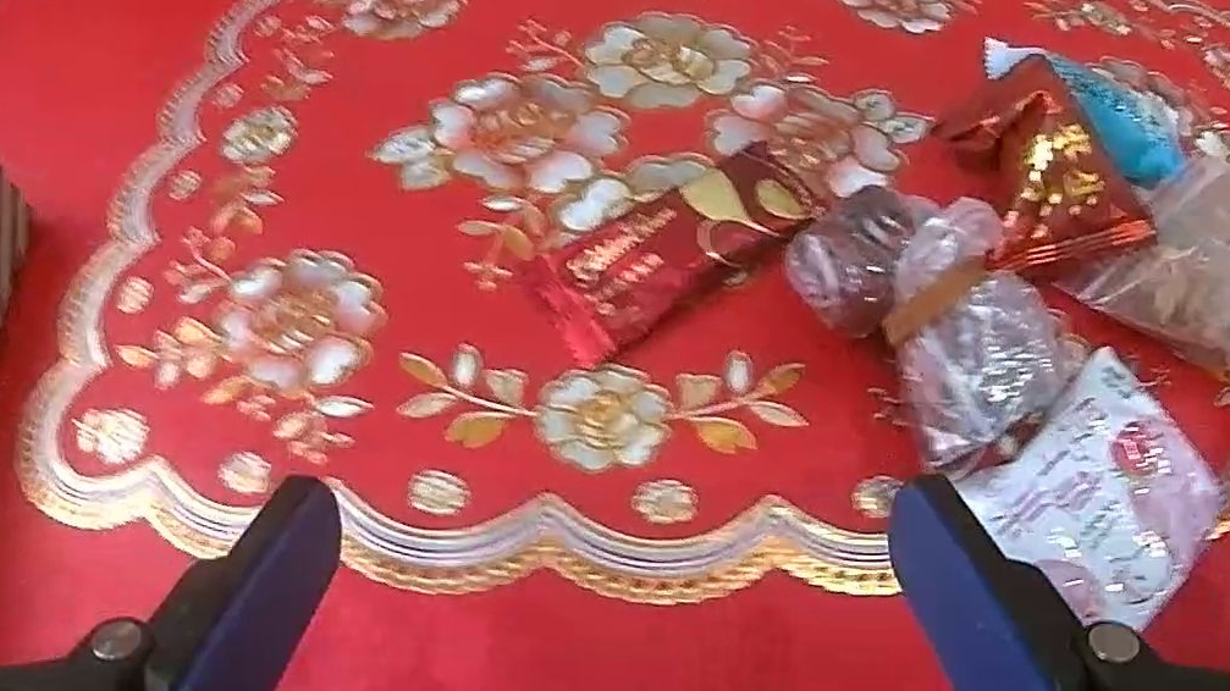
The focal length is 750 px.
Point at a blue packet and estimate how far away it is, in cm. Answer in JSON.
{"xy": [1125, 120], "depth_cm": 20.9}
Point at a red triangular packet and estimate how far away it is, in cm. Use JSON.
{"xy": [1052, 169], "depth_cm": 18.4}
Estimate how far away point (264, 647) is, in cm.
8.1
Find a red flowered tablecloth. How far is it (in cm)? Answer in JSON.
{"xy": [575, 681], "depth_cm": 14.0}
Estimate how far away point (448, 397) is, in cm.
17.9
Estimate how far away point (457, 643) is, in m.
0.14
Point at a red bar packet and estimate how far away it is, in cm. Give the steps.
Location: (673, 254)
Edges: (646, 200), (704, 295)
Apparent size = sqrt((704 - 646)**2 + (295 - 200)**2) = 111 px
Real size ~ 3.0 cm
Depth = focal length * real size / apparent size = 750 * 3.0 / 111 = 20.3 cm
